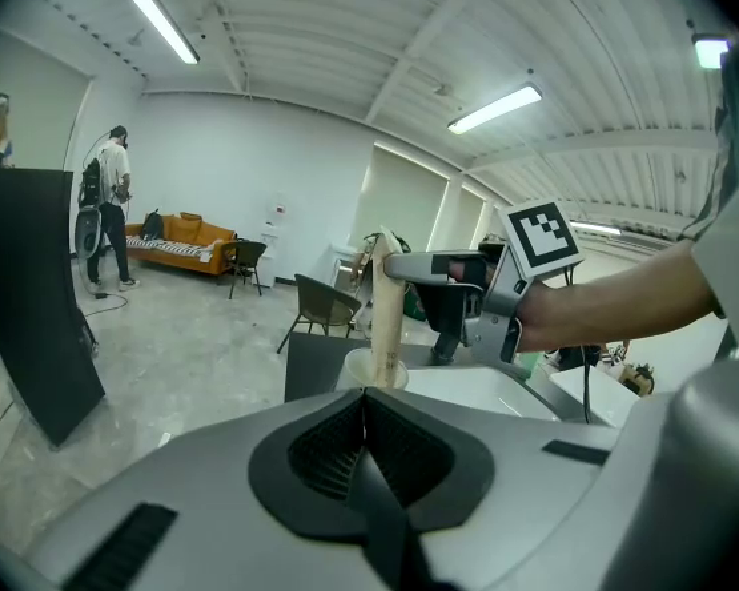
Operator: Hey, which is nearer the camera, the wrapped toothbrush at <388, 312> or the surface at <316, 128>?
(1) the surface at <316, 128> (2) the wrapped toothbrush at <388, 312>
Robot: (2)
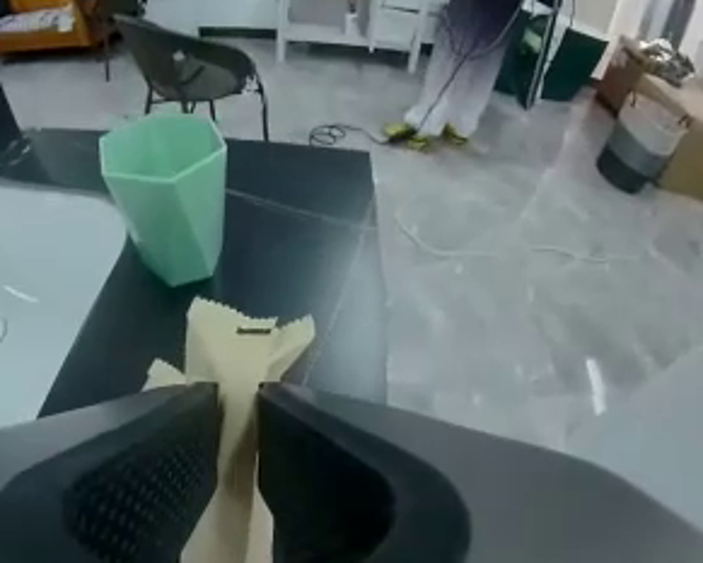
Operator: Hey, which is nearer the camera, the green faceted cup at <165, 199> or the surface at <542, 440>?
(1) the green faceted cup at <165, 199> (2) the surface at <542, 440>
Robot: (1)
